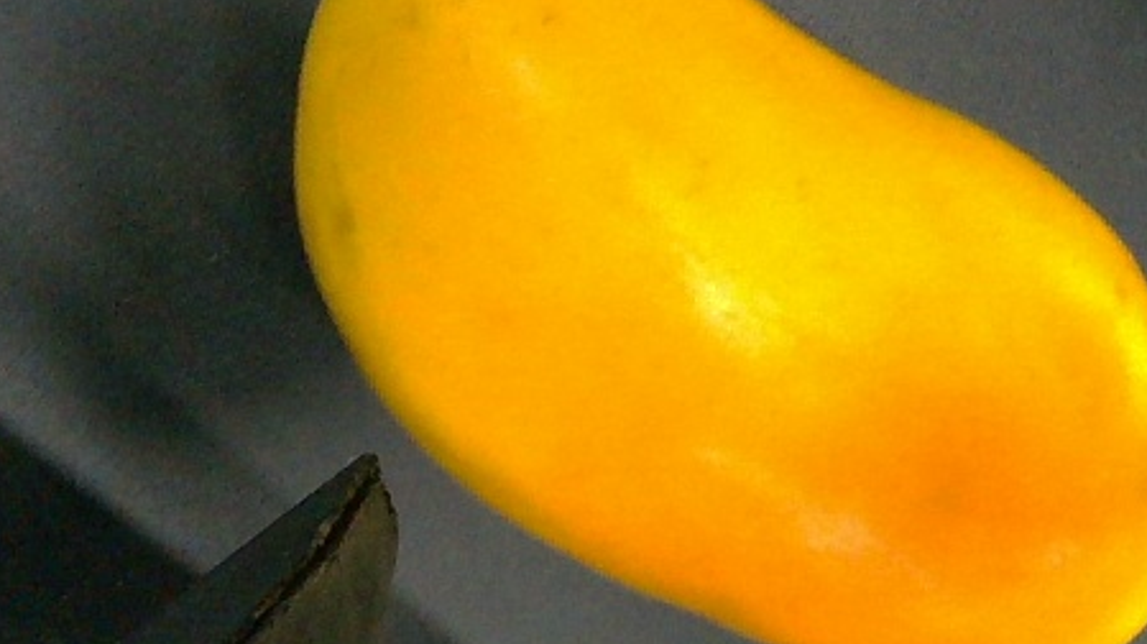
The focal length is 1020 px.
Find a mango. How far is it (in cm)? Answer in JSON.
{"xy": [724, 307], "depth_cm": 8.3}
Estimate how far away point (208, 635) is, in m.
0.073
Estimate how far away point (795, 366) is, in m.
0.085
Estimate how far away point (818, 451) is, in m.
0.087
